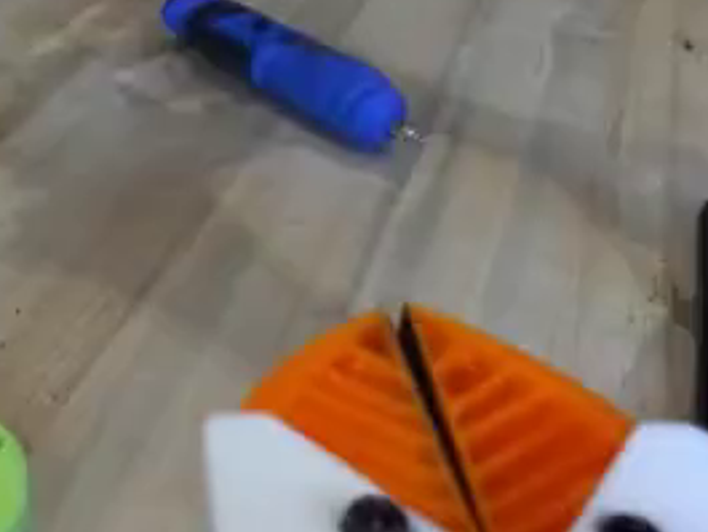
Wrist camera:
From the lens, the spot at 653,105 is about 69.3cm away.
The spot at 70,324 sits 42.6cm from the camera.
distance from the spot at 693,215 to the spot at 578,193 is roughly 6.1cm
